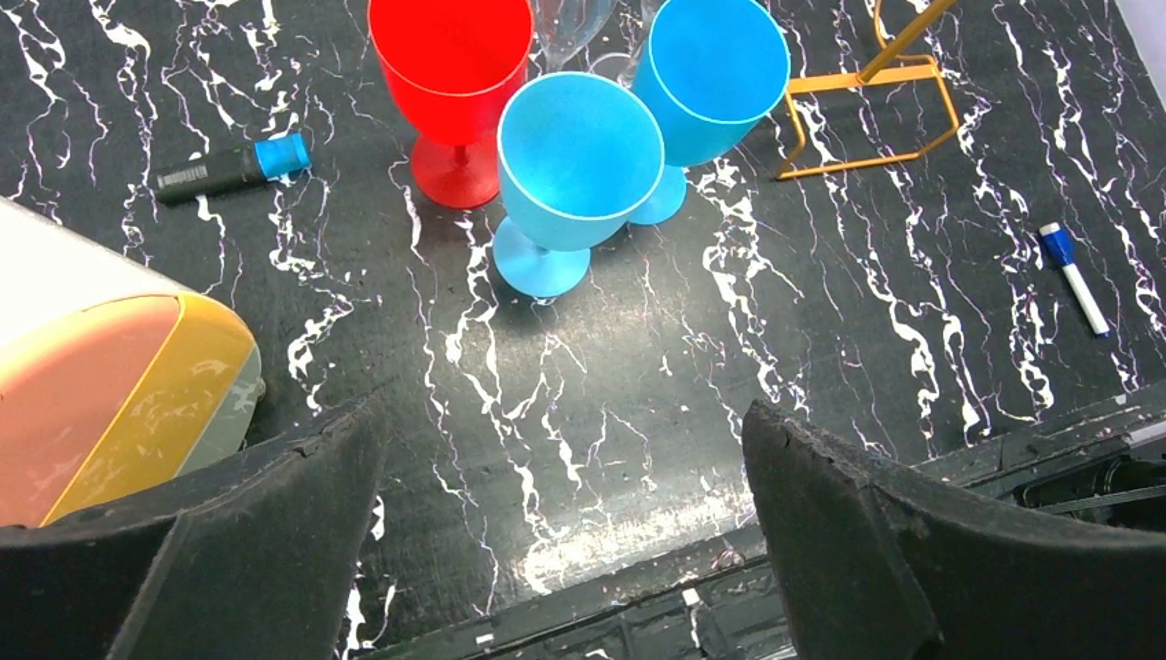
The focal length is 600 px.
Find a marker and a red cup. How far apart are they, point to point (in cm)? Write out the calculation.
Marker: pixel (1055, 237), depth ~ 53.1 cm
Red cup: pixel (451, 44), depth ~ 35.3 cm
Gap in the image plane ~ 51.7 cm
Depth gap = 53.1 - 35.3 = 17.8 cm
Straight-line distance = sqrt(gap in the image plane**2 + depth gap**2) = sqrt(51.7**2 + 17.8**2) = 54.7 cm
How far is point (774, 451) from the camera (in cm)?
12.6
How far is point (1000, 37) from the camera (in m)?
0.579
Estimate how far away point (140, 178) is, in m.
0.417
